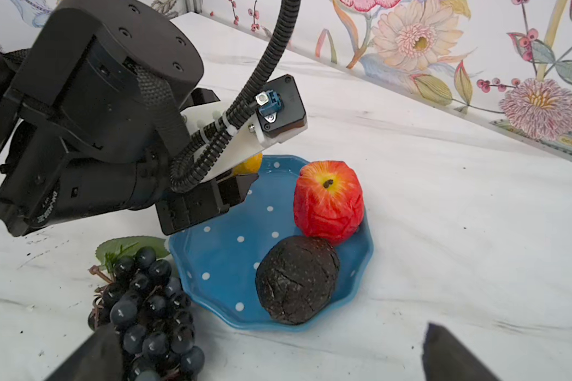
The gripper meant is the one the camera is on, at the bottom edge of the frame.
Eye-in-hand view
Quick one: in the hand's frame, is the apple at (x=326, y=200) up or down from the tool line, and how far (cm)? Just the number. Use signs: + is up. -9.8
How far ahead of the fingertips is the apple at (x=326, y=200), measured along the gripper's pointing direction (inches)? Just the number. 8.2
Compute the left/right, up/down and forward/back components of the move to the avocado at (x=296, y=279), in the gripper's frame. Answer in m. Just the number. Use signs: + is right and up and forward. 0.019, -0.121, 0.144
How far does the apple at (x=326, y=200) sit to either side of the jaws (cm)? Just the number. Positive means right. 4.8
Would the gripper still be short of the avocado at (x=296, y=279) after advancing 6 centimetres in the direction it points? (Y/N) Y
